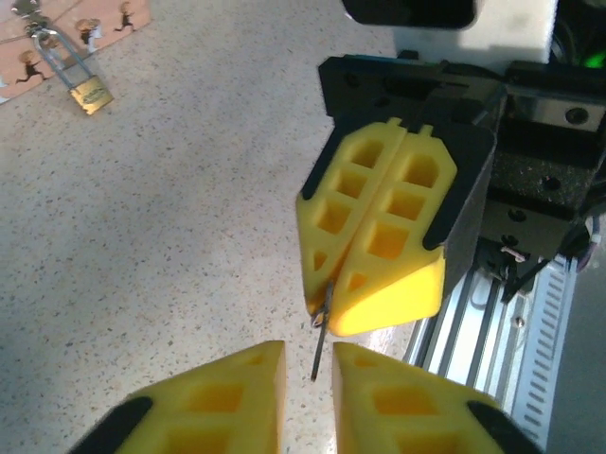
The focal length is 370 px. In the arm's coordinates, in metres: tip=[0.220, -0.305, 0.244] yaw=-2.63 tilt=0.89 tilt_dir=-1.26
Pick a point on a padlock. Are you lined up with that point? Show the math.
Padlock: at (92, 95)
Where the gripper would land if lowered vertically: (242, 374)
Offset right in the picture: about -0.157 m
Offset up in the picture: about 0.239 m
Picture right, in the arm's axes = (cos(yaw), sin(yaw)) = (cos(-2.63), sin(-2.63)) = (-0.872, -0.490)
Picture up, in the arm's axes = (-sin(yaw), cos(yaw)) = (0.490, -0.872)
Move = offset right * picture right + offset up * picture up = -0.157 * (-0.872, -0.490) + 0.239 * (0.490, -0.872) = (0.254, -0.131) m
Goal = tip + move = (0.220, -0.305) + (0.254, -0.131) = (0.474, -0.436) m
Length of the move = sqrt(0.254^2 + (-0.131)^2) = 0.286 m
Lined up (within 0.02 m)? 0.286 >= 0.02, so no
